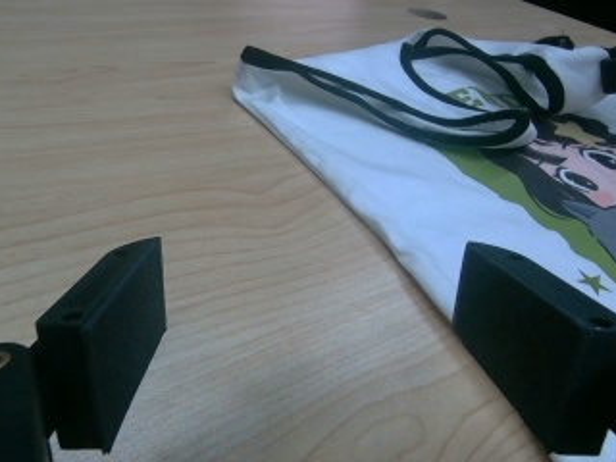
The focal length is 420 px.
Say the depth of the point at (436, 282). Approx. 17.1 cm.
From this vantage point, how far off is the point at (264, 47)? Approx. 35.4 cm.
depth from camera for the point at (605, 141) Approx. 30.8 cm.
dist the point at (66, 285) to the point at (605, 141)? Approx. 34.5 cm.
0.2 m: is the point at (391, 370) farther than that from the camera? No.
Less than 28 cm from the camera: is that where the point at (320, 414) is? Yes.
